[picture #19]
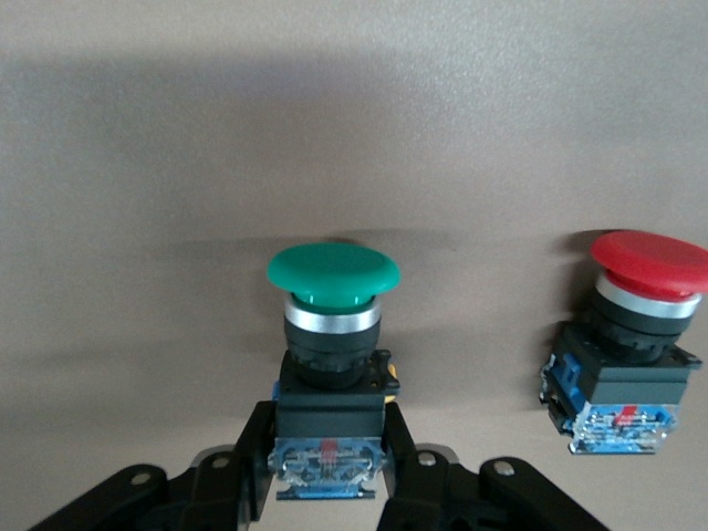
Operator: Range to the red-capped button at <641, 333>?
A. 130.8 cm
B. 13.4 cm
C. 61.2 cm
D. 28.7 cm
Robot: B
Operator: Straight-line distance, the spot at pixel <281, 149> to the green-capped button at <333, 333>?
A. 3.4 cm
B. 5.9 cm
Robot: B
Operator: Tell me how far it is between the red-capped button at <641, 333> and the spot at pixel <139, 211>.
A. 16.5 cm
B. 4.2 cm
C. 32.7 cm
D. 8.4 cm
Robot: A
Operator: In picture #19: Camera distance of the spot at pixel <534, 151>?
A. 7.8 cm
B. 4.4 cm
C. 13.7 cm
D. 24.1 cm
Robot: C
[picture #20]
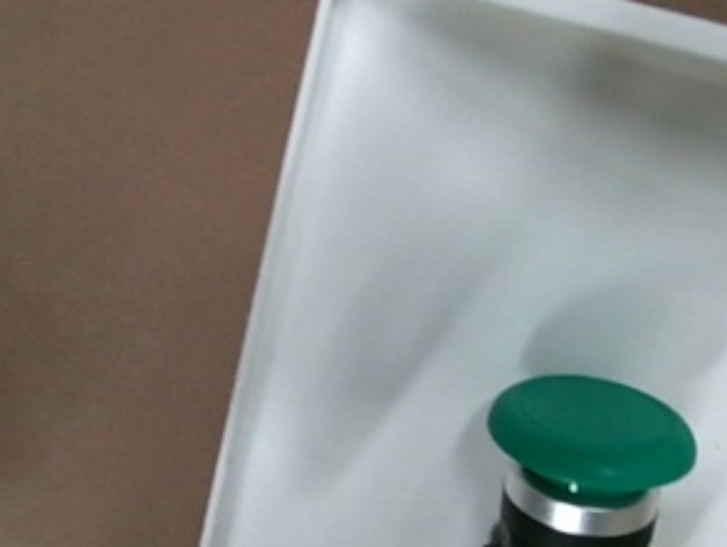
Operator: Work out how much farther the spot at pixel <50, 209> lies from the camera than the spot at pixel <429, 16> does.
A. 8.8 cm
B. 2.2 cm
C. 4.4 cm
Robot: A
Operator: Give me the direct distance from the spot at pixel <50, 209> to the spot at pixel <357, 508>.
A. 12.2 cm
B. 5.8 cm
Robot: A
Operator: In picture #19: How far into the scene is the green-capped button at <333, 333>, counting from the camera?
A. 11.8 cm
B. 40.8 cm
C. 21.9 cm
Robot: A
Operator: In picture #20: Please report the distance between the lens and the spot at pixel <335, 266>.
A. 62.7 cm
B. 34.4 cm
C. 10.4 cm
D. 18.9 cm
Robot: D
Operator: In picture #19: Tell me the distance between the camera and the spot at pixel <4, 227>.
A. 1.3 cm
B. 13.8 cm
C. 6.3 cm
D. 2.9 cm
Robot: B
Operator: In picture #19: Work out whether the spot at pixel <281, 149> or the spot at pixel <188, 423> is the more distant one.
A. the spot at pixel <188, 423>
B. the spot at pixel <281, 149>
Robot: A
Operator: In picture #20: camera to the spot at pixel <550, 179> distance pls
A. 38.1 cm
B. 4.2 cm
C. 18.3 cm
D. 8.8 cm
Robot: C
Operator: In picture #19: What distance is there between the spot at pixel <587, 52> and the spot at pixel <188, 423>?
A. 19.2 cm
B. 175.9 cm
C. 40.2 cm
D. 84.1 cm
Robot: A
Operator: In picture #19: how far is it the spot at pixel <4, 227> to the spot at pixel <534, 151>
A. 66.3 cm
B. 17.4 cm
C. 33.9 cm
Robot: B
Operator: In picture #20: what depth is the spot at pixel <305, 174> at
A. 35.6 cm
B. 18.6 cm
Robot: B
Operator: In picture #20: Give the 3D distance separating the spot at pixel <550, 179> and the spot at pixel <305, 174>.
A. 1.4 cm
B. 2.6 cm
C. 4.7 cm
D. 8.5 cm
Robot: C
